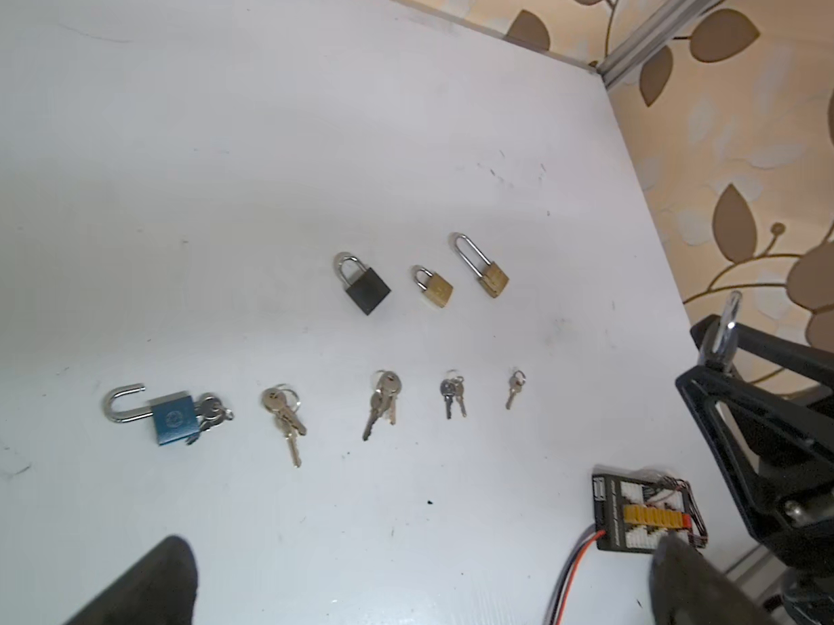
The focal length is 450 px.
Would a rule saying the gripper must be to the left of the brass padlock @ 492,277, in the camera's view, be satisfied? yes
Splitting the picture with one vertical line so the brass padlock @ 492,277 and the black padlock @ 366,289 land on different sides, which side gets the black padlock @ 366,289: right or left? left
